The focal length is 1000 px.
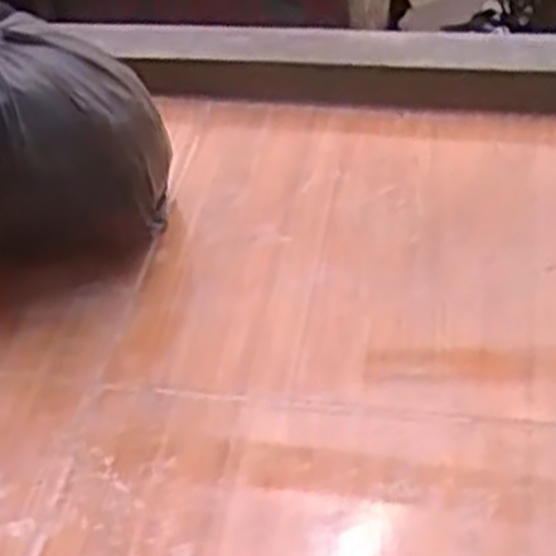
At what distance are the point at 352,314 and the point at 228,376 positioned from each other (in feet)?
0.361

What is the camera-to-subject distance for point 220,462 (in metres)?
0.702

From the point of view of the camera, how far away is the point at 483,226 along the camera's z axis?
2.887ft

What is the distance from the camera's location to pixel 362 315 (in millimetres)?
790

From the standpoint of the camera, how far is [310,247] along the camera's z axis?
0.871 metres

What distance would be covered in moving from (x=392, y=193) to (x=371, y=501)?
1.114 feet

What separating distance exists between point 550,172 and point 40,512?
54.9 cm

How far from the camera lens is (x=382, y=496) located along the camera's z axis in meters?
0.668

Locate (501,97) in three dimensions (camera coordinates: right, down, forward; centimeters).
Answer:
(22.4, -18.1, 100.9)

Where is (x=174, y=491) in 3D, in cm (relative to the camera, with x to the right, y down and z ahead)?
(-7.1, 14.7, 68.9)

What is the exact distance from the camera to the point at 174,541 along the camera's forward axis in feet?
2.135

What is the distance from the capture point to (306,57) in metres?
1.035

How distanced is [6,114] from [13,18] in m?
0.120

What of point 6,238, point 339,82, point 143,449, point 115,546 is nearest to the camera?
point 115,546

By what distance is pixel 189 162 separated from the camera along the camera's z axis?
96.0 centimetres

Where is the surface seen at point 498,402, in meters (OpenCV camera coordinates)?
(0.160, 0.091, 0.725)

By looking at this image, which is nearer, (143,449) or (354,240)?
(143,449)

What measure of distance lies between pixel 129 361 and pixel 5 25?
0.292 meters

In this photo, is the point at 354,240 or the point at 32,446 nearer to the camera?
the point at 32,446

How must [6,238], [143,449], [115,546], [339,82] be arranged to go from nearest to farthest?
1. [115,546]
2. [143,449]
3. [6,238]
4. [339,82]

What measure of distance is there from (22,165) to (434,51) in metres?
0.457

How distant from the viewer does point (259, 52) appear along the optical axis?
1033mm

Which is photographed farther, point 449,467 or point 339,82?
point 339,82
